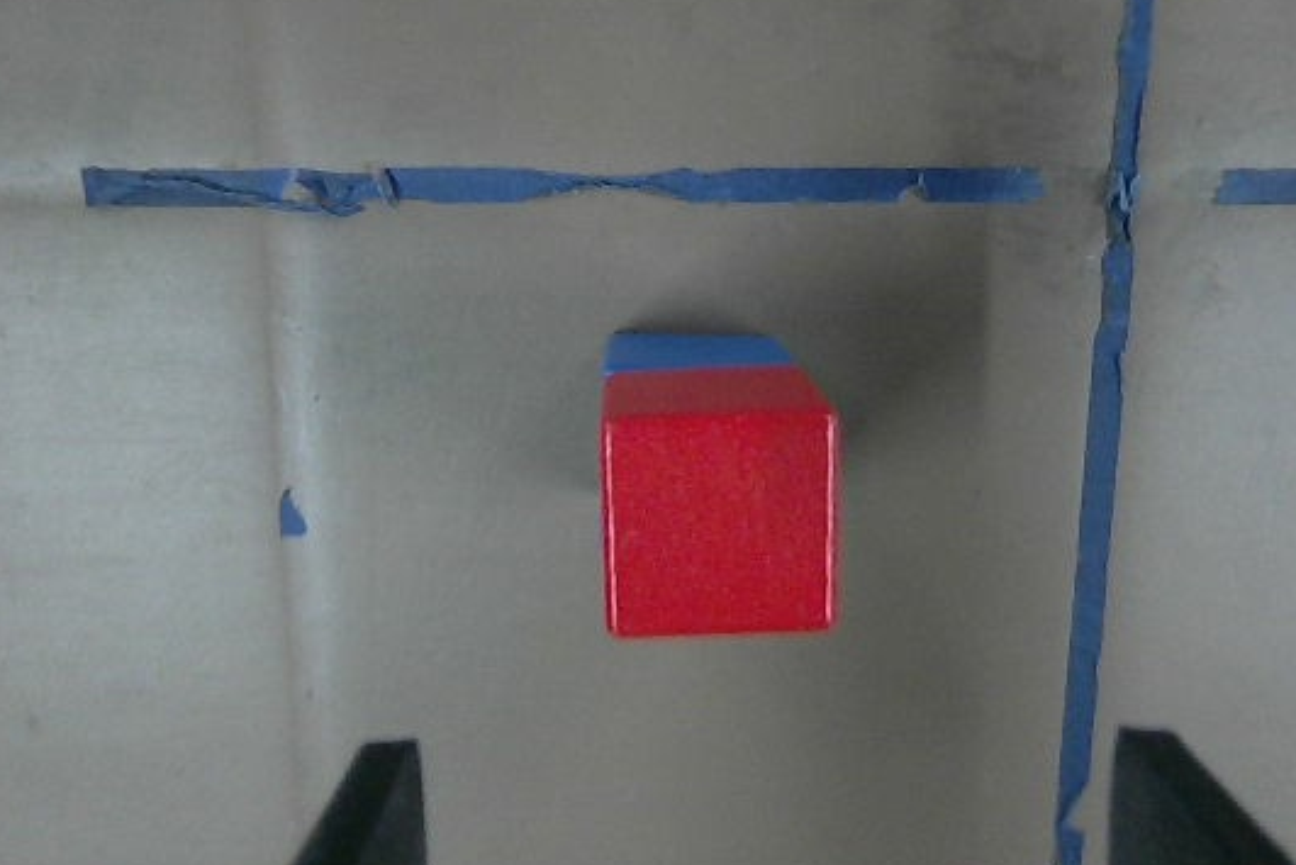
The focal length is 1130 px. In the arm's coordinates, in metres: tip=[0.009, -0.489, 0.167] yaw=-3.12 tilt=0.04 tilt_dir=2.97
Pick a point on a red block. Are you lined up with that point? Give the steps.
Red block: pixel (717, 456)
Spot straight below the gripper: (720, 588)
Error right in the picture ≈ 0.000 m
Error up in the picture ≈ 0.028 m
Picture right, in the arm's axes = (cos(yaw), sin(yaw)) = (cos(-3.12), sin(-3.12)) = (-1.000, -0.022)
Picture up, in the arm's axes = (-sin(yaw), cos(yaw)) = (0.022, -1.000)
Move = error right × picture right + error up × picture up = 0.000 × (-1.000, -0.022) + 0.028 × (0.022, -1.000) = (0.001, -0.028) m
New position = tip + move = (0.009, -0.489) + (0.001, -0.028) = (0.010, -0.517) m
Distance to move = √(0.001² + (-0.028)²) = 0.028 m
Lined up (within 0.02 m)? 0.028 ≥ 0.02, so no
